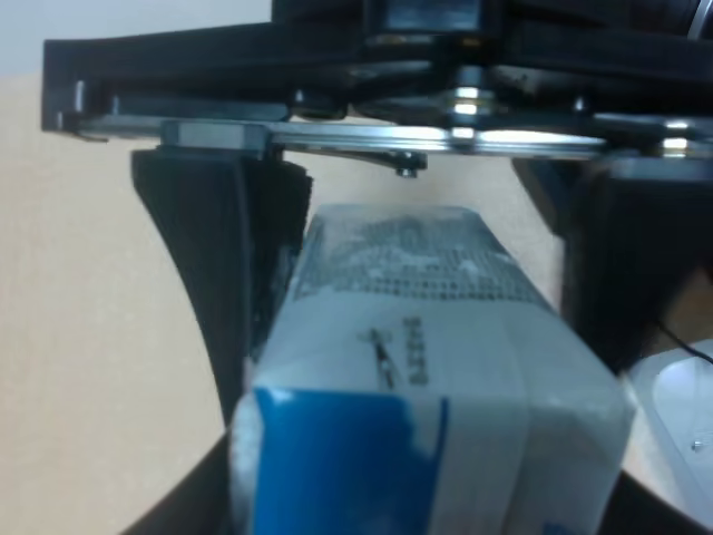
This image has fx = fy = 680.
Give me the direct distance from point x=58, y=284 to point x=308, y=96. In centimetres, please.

39.0 centimetres.

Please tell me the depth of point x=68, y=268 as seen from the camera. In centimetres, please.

47.4 centimetres.

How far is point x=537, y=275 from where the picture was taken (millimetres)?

434 millimetres.

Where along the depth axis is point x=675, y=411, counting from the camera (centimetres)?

50.9 centimetres.

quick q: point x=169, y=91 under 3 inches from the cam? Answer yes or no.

No.

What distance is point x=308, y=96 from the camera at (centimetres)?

13.0 centimetres.

